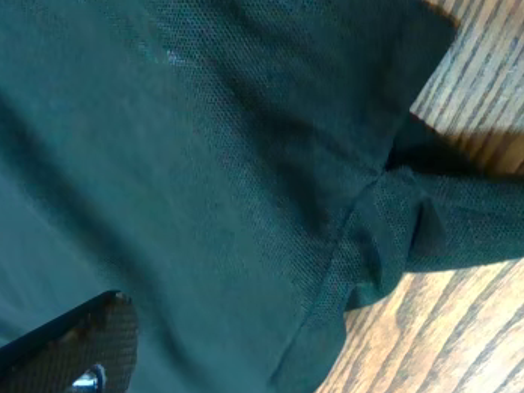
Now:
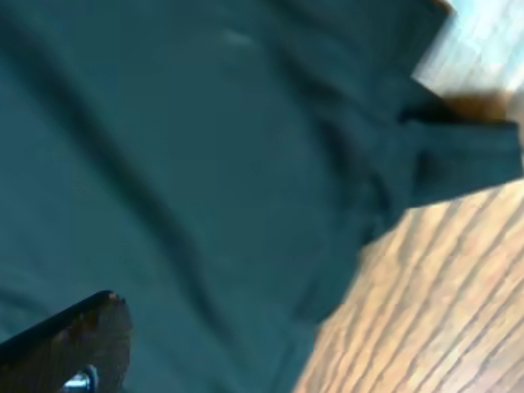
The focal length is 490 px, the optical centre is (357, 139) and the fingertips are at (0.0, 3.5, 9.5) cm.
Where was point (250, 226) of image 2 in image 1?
[217, 279]
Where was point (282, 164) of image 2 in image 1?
[245, 211]
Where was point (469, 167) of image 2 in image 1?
[480, 230]
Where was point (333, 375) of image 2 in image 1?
out of view
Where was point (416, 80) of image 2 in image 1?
[410, 114]
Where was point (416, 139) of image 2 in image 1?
[410, 189]
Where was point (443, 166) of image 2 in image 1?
[446, 226]
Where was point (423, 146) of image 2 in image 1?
[420, 199]
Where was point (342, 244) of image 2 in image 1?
[321, 312]
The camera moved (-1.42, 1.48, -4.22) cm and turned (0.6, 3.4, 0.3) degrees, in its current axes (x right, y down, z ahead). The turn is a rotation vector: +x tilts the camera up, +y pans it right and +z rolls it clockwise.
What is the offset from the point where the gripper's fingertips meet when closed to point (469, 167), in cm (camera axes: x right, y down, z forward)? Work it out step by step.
Match in image 1: (480, 230)
Lens distortion: small
Without the rotation = (480, 230) rotated by (-0.6, -3.4, -0.3) degrees = (450, 234)
Parallax in y = 234 - 167 = 67 px
Pixels from centre = 234 - 139 = 95 px
Depth = (focal length * move down - pixels from centre * move ahead) / parallax = (490 * 1.48 - 95 * (-4.22)) / 67 = (725.2 - (-400.9)) / 67 = 1126.1 / 67 = 16.8 cm
Right of the camera = (x - centre x) * depth / focal length = (469 - 357) * 16.8 / 490 = 3.8 cm
Down from the camera = (y - centre y) * depth / focal length = (167 - 139) * 16.8 / 490 = 1.0 cm
Offset = (right, down, depth) - fingertips = (3.8, 1.0, 16.8) - (0.0, 3.5, 9.5) = (3.8, -2.5, 7.3) cm
Between the fingers? no
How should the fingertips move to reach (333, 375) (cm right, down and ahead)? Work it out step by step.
Match in image 1: out of view, so can't triangulate
Depth by eye: about 29.1 cm
Right of the camera = (x - centre x) * depth / focal length = (333 - 357) * 29.1 / 490 = -1.4 cm
Down from the camera = (y - centre y) * depth / focal length = (375 - 139) * 29.1 / 490 = 14.0 cm
Offset = (right, down, depth) - fingertips = (-1.4, 14.0, 29.1) - (0.0, 3.5, 9.5) = (-1.4, 10.5, 19.6) cm
Between the fingers? no
